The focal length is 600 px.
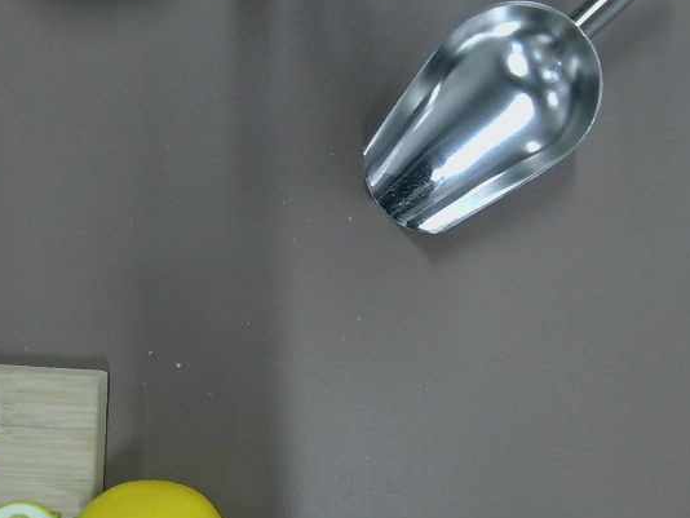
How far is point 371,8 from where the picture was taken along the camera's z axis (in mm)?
382

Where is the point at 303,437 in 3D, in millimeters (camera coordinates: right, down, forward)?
(-27, 113, 380)

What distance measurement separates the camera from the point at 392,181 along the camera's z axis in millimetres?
367

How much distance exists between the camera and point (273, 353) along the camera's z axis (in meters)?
0.381

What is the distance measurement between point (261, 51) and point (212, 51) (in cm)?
3.2

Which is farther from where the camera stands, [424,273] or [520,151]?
[424,273]

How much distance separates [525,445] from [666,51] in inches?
10.45

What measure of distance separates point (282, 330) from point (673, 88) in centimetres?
29.2

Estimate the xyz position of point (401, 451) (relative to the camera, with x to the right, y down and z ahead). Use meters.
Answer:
(0.035, 0.121, 0.379)

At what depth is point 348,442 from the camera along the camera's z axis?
38.0 cm

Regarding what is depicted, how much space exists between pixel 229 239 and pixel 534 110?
0.668ft

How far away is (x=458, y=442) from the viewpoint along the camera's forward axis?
1.243ft

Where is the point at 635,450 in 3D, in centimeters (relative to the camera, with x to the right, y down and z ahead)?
(18.1, 11.9, 37.8)

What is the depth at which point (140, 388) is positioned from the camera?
1.252 ft

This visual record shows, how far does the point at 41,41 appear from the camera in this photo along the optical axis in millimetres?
385

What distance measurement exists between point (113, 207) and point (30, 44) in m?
0.121

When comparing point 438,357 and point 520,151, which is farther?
point 438,357

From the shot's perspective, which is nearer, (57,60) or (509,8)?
(509,8)

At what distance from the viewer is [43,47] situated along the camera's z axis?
15.16 inches

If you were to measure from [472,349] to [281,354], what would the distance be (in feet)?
0.397

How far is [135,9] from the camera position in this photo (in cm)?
38.4
